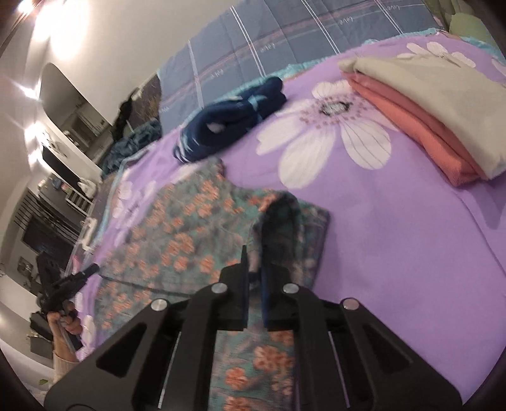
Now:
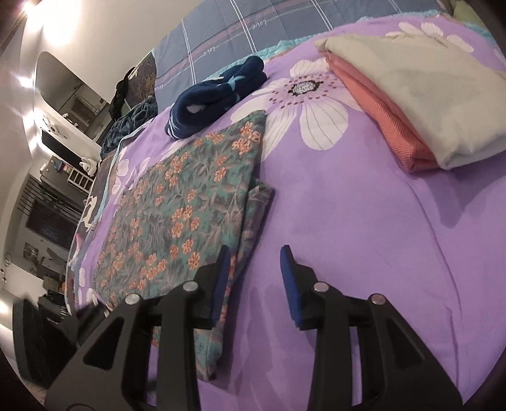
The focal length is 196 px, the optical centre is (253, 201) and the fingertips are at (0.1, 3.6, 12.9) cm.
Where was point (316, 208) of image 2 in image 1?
[380, 228]
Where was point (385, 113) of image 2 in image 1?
[427, 132]
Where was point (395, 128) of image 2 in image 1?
[439, 145]
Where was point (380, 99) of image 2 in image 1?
[419, 119]
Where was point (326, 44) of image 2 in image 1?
[356, 65]
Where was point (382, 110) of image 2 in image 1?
[423, 129]
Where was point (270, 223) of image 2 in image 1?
[330, 249]
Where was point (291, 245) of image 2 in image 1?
[359, 269]
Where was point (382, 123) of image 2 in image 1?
[424, 142]
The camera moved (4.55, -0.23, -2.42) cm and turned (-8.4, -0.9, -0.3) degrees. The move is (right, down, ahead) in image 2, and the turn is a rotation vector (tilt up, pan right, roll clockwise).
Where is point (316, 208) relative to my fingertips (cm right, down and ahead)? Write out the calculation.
In image 1: (380, 228)
Lens distortion: too large to triangulate
Depth by eye ~ 14.0 cm
Right of the camera ~ 4.7 cm
Down from the camera ~ 0.6 cm
From the fingertips = (right, down, depth) - fingertips = (4.7, 0.6, 14.0) - (0.1, 3.6, 12.9) = (4.6, -3.0, 1.1) cm
Would closing now pinch that exact spot? no
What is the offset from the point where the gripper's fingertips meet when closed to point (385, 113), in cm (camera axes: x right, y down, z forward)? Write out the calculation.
In image 1: (427, 132)
Lens distortion: too large to triangulate
Depth by eye ~ 12.2 cm
Right of the camera ~ 11.0 cm
Down from the camera ~ -7.3 cm
From the fingertips = (right, down, depth) - fingertips = (11.0, -7.3, 12.2) - (0.1, 3.6, 12.9) = (10.9, -10.9, -0.7) cm
Would closing now pinch that exact spot? no
